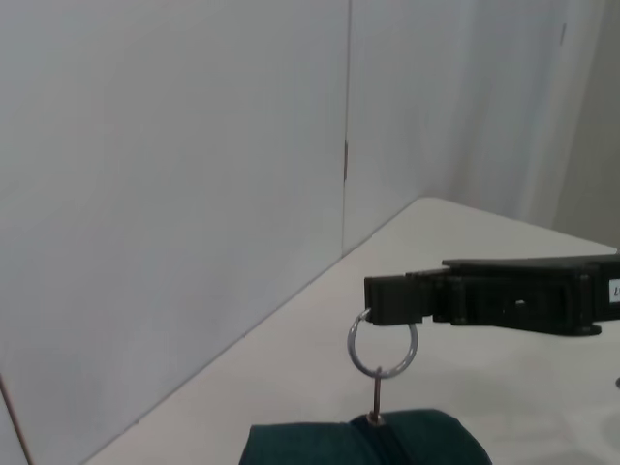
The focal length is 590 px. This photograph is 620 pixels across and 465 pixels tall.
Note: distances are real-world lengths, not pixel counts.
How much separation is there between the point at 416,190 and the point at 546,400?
358 millimetres

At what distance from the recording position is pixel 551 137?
52.20 inches

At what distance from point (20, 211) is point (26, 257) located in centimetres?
2.9

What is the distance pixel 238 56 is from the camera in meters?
0.43

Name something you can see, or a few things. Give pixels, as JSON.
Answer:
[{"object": "metal zipper ring", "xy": [383, 348]}]

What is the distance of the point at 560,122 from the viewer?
4.416 feet

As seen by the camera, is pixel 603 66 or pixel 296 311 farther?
pixel 603 66

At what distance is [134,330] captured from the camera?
444 mm

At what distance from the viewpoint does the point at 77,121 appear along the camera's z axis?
1.123ft

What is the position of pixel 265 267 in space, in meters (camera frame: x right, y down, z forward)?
(-0.036, 0.031, 0.563)

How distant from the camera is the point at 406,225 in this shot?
29.67 inches

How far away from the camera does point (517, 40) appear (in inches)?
36.37

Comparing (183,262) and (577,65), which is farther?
(577,65)

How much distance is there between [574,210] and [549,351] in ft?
3.85

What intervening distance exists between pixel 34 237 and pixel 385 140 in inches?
16.68

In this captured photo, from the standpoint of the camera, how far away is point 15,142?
1.041 feet

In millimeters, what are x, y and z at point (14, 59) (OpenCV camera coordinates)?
(-146, -89, 301)
